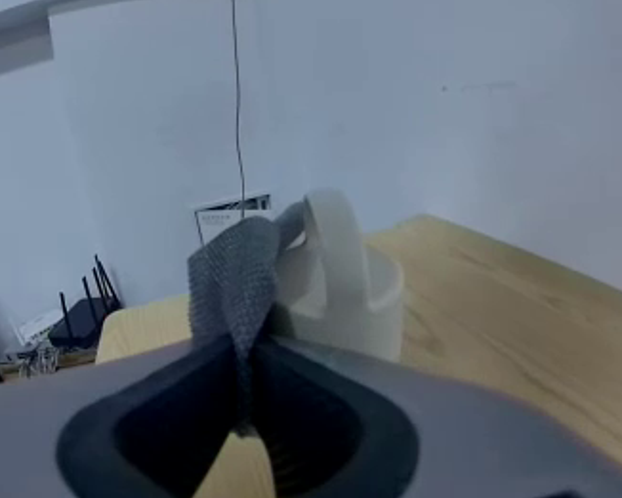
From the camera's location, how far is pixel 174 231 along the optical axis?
0.952 metres

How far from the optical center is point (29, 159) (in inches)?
26.17

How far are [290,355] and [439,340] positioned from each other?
26.3 centimetres

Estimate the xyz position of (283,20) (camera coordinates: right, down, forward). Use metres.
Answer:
(-0.056, -0.724, 0.740)

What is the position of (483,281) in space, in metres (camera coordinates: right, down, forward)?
(0.233, 0.049, 0.382)

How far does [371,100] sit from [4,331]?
1653 mm

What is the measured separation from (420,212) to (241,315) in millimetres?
569

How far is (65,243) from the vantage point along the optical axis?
84.0 centimetres

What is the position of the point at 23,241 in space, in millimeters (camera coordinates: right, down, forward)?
(-1066, 21, 756)

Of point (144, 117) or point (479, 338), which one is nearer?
point (479, 338)

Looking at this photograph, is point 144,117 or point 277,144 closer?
point 144,117

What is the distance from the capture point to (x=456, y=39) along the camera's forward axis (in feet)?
1.240

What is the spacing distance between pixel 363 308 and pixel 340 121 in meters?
0.698

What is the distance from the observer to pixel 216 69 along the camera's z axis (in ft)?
2.574

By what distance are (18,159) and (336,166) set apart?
1.104m

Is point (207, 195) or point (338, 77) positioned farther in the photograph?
point (207, 195)

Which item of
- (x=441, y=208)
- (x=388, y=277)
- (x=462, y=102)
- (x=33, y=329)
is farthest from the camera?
(x=33, y=329)

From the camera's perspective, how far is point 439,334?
0.313 m

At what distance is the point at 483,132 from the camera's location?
418mm

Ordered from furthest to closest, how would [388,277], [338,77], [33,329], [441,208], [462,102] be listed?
1. [33,329]
2. [338,77]
3. [441,208]
4. [462,102]
5. [388,277]

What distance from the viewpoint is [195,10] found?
0.668 m

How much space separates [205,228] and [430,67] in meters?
0.848

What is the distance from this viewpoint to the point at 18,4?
36.1cm
